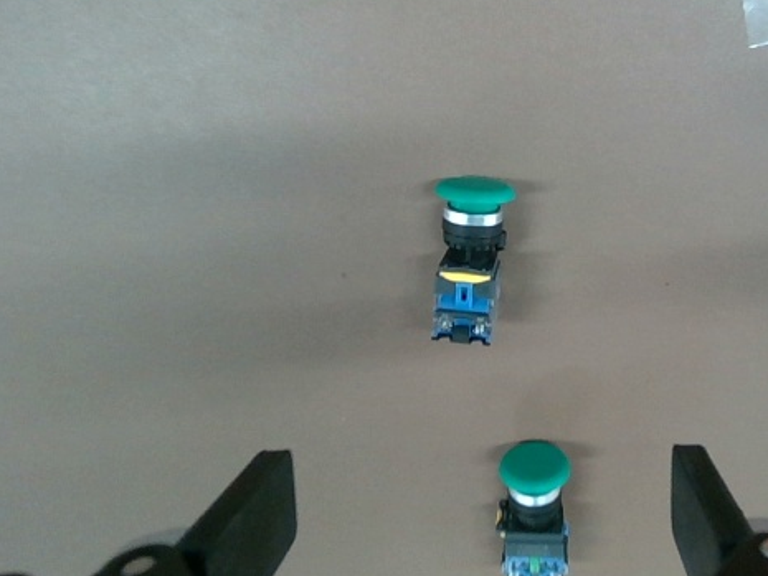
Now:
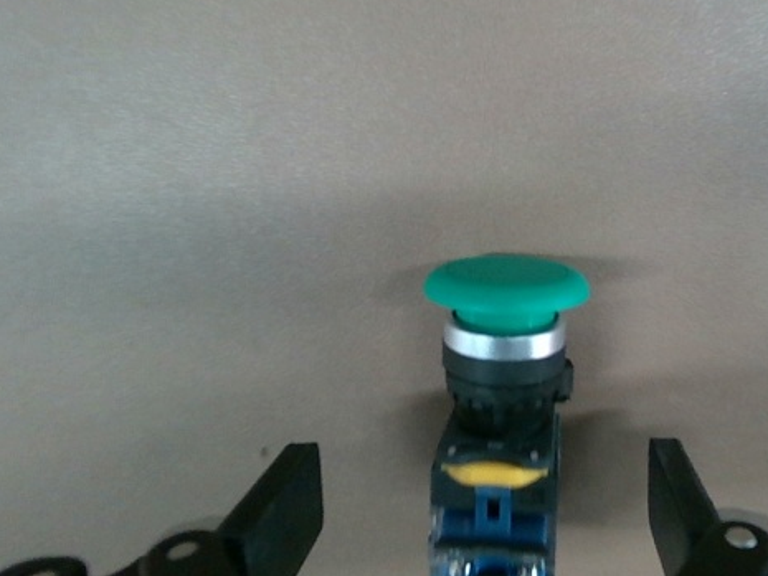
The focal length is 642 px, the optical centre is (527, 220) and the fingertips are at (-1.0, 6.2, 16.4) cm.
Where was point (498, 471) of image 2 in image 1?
[467, 275]
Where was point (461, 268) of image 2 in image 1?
[453, 181]
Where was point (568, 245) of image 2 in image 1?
[507, 173]
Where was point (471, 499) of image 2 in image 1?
[454, 289]
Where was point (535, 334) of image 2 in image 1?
[488, 214]
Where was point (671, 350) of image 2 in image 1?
[558, 229]
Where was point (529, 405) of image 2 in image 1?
[483, 248]
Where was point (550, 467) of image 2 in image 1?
[491, 277]
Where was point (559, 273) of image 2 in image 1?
[501, 186]
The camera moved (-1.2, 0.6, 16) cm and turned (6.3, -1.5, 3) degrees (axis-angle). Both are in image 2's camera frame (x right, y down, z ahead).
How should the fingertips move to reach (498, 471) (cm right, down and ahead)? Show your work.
In image 1: (467, 275)
Lens distortion: small
With the camera's turn undone = (467, 275) rotated by (-6.3, 1.5, -3) degrees = (488, 350)
Shift in y = 350 − 471 = -121 px
Pixels from centre = 350 − 220 = 130 px
Depth = (focal length × move down − pixels from centre × move ahead) ÷ shift = (642 × 0.6 − 130 × 16) ÷ (-121) = (385.2 − 2080) ÷ (-121) = -1694.8 ÷ (-121) = 14.0 cm
Right of the camera = (x − centre x) × depth ÷ focal length = (498 − 527) × 14.0 ÷ 642 = -0.6 cm
Down from the camera = (y − centre y) × depth ÷ focal length = (471 − 220) × 14.0 ÷ 642 = 5.5 cm
From the fingertips = (right, down, depth) − fingertips = (-0.6, 5.5, 14.0) − (-1.0, 6.2, 16.4) = (0.4, -0.7, -2.4) cm
Would the fingertips close on that exact spot? yes
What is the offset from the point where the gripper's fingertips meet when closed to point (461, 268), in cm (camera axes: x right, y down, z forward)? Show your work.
In image 1: (453, 181)
Lens distortion: small, but there's too little parallax to triangulate reliably
Estimated depth ≈ 16.0 cm
Right of the camera = (x − centre x) × depth ÷ focal length = (461 − 527) × 16.0 ÷ 642 = -1.6 cm
Down from the camera = (y − centre y) × depth ÷ focal length = (268 − 220) × 16.0 ÷ 642 = 1.2 cm
From the fingertips = (right, down, depth) − fingertips = (-1.6, 1.2, 16.0) − (-1.0, 6.2, 16.4) = (-0.6, -5.0, -0.4) cm
Would the fingertips close on that exact spot? no
